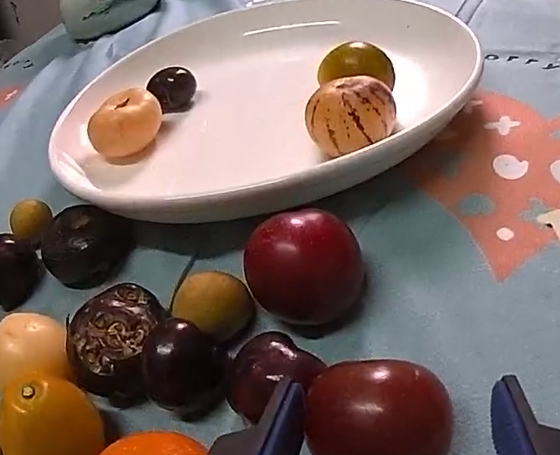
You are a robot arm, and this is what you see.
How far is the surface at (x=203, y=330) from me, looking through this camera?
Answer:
about 16.1 centimetres
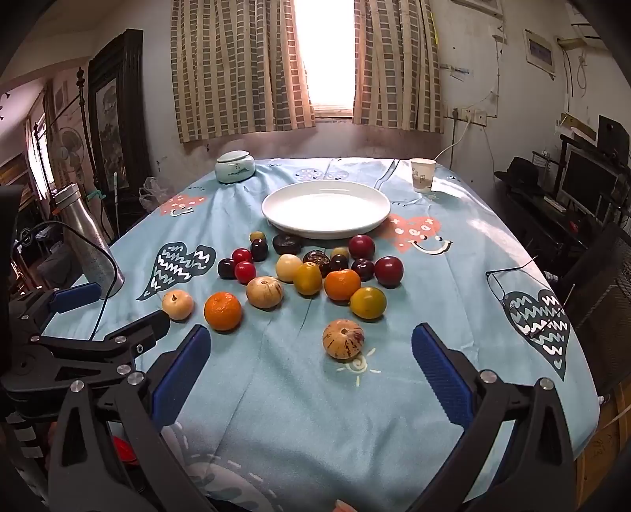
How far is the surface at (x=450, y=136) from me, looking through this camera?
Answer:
about 106.1 centimetres
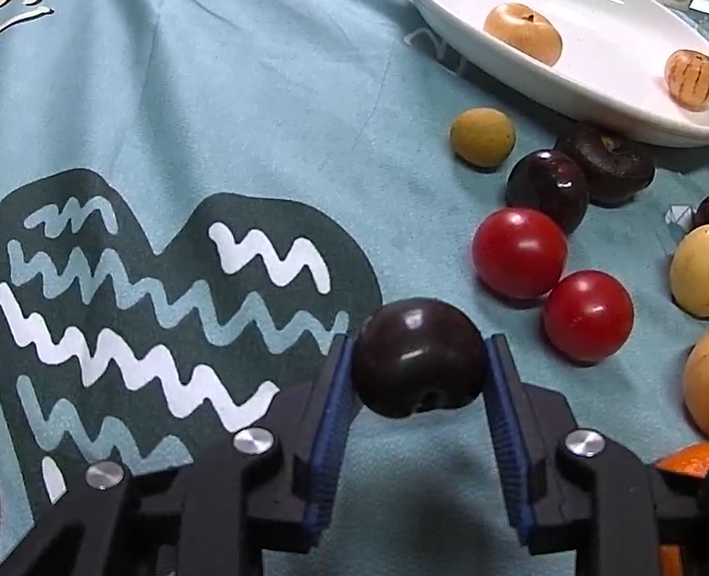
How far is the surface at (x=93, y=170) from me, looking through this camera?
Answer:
about 17.1 centimetres
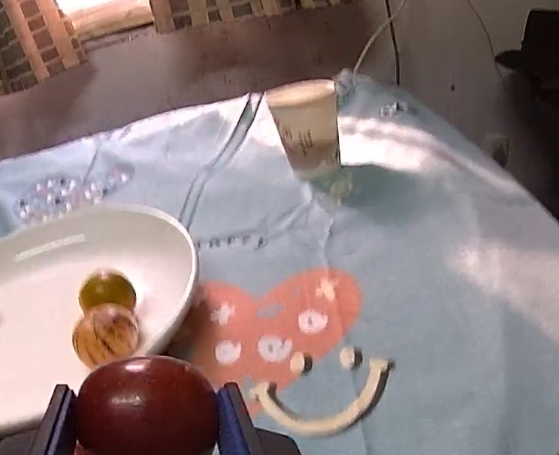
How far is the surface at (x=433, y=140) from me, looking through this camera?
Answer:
about 45.9 centimetres
